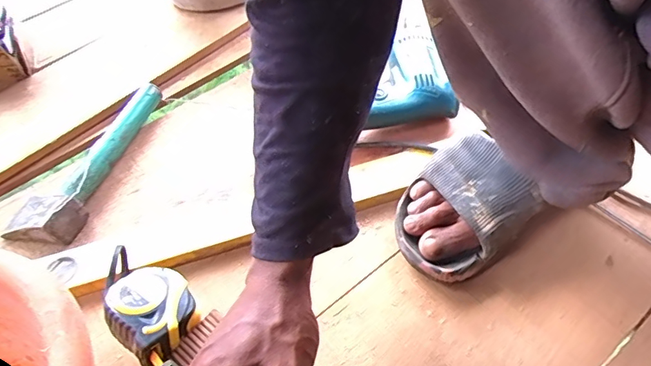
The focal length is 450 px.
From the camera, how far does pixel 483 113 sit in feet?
1.07

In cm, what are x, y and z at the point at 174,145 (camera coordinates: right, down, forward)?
(-20.5, -5.1, 61.7)

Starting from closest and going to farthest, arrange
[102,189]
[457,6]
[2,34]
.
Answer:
[457,6]
[102,189]
[2,34]

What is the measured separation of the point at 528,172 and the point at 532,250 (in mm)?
122

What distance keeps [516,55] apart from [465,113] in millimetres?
314

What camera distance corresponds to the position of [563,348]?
1.291 ft

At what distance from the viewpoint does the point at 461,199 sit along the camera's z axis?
0.44 metres

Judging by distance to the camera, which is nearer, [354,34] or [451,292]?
[354,34]

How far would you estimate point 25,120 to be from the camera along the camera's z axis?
2.206 feet

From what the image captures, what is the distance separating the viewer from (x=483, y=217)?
425mm

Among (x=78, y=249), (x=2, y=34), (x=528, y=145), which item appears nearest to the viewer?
(x=528, y=145)

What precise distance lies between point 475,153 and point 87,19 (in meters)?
0.90

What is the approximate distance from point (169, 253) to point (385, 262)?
0.23 metres

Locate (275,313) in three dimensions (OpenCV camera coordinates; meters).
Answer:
(-0.032, 0.084, 0.292)

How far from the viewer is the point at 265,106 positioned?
1.010ft

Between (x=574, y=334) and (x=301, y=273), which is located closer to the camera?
(x=301, y=273)

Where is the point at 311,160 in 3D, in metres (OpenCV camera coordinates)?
(-0.009, -0.015, 0.303)

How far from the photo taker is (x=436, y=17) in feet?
0.81

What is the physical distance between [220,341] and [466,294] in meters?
0.25

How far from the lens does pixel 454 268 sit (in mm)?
429

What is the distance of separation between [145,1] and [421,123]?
1011 mm

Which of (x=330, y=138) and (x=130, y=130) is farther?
(x=130, y=130)

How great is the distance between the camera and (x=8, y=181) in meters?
0.59
